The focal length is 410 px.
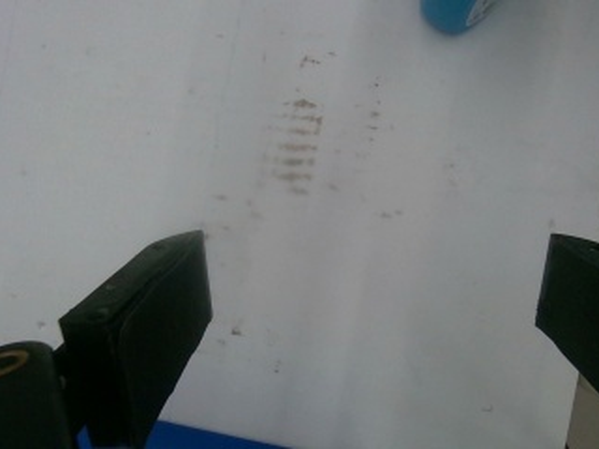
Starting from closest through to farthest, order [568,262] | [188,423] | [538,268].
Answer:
1. [568,262]
2. [538,268]
3. [188,423]

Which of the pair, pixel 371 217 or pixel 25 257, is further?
pixel 25 257

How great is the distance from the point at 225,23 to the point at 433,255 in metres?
0.241

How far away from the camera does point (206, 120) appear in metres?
0.323

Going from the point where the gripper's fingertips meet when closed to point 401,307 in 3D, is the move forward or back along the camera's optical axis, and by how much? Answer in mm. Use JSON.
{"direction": "forward", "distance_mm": 191}

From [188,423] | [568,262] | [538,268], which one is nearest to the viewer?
[568,262]

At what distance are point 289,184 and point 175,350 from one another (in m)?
0.241

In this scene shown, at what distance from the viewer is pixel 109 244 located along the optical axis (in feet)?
1.090

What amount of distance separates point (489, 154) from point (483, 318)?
0.409 ft

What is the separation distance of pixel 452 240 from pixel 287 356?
15.4cm

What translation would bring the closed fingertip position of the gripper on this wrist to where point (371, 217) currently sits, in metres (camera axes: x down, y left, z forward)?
(-0.013, -0.036, 0.194)

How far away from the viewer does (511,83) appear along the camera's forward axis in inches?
11.57

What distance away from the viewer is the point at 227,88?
0.321 m

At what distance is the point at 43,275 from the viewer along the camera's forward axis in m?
0.339

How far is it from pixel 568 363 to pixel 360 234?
0.184m

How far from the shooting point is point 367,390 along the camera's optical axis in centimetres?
30.6

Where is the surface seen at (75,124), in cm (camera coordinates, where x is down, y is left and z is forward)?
(-8.0, 17.7, 33.7)

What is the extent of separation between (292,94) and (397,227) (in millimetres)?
130

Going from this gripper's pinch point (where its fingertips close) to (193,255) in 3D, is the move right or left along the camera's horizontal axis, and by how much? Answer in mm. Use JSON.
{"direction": "left", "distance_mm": 41}

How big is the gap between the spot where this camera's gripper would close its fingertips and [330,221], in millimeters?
198

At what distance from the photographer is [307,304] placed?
1.023 feet

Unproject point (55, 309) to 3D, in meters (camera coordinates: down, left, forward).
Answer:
(0.068, 0.193, 0.338)

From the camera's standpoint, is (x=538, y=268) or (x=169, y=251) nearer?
(x=169, y=251)

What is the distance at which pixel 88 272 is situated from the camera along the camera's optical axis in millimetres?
334

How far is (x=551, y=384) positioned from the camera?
0.289 metres

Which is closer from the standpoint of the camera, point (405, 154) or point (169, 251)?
point (169, 251)

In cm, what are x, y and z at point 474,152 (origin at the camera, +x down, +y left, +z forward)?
(-5.5, -13.3, 29.7)
